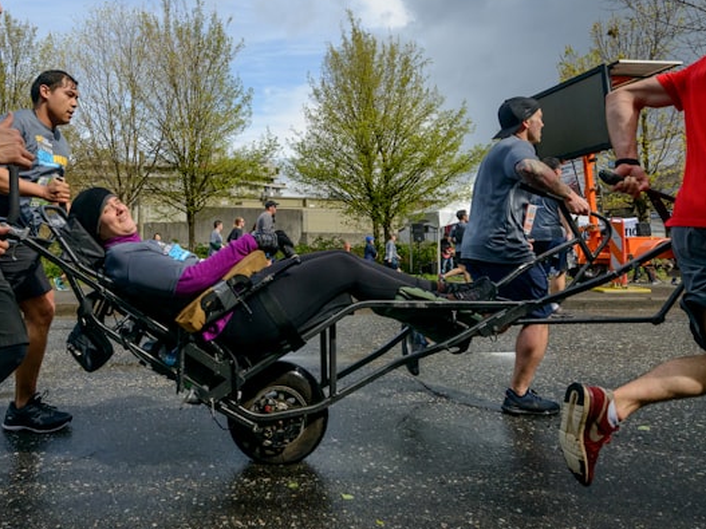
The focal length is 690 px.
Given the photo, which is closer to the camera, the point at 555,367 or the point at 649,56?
the point at 555,367

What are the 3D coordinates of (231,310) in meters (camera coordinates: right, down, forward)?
(-0.48, 0.17, 2.64)

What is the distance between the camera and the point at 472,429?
3730 millimetres

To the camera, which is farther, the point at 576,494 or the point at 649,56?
the point at 649,56

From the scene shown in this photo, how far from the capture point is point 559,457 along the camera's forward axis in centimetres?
331

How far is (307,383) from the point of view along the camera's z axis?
2957 mm

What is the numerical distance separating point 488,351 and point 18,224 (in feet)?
15.3

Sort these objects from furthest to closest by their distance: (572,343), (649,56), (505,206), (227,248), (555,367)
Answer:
1. (649,56)
2. (572,343)
3. (555,367)
4. (505,206)
5. (227,248)

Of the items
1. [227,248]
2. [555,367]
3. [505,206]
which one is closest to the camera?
[227,248]

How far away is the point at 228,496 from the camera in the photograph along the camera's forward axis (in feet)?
8.95

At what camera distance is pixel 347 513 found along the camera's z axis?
2592 millimetres

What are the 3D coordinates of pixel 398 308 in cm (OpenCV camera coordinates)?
(18, 18, 287)

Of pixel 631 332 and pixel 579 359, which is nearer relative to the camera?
pixel 579 359

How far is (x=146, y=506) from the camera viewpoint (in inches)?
102

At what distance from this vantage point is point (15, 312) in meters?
2.37

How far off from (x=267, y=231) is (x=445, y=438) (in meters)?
1.52

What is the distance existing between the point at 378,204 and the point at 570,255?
651 inches

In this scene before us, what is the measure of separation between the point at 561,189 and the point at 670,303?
0.97 m

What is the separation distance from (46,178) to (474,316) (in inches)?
83.8

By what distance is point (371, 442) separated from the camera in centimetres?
344

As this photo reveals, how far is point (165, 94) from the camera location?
72.5 ft

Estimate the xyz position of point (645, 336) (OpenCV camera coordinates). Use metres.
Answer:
(2.96, 0.72, 7.42)

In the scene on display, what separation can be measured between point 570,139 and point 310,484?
9.06 m
